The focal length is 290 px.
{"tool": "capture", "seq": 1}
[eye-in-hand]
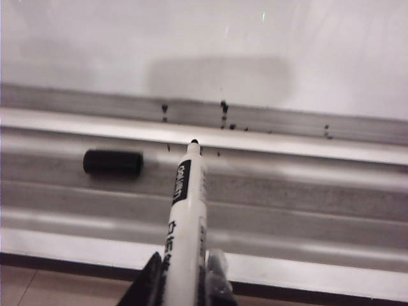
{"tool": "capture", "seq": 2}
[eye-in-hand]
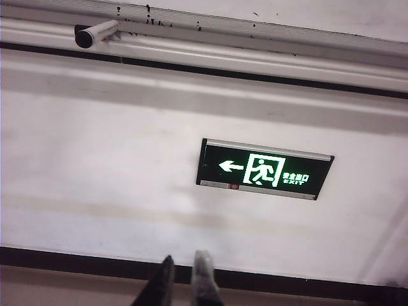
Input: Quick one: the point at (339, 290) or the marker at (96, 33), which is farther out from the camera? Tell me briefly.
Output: The point at (339, 290), I'd say.
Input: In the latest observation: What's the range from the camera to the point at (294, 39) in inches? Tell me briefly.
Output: About 14.6 inches.
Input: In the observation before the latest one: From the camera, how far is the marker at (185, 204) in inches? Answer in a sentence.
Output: Its depth is about 4.5 inches.
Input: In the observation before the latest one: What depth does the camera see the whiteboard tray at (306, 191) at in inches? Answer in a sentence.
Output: That's 6.9 inches.
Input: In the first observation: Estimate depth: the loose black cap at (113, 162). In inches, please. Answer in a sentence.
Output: It's about 6.9 inches away.
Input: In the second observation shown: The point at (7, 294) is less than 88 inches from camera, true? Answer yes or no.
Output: Yes.
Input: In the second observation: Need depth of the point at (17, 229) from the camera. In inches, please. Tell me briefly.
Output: Around 34.1 inches.
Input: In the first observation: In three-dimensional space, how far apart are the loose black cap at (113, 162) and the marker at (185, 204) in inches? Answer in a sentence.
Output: It's about 3.1 inches.
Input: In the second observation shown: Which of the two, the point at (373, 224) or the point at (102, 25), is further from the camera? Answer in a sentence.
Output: The point at (373, 224) is the more distant one.
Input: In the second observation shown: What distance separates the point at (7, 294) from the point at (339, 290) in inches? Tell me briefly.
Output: Just about 47.5 inches.
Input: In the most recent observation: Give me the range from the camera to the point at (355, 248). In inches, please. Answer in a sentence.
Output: The camera is 38.4 inches from the point at (355, 248).
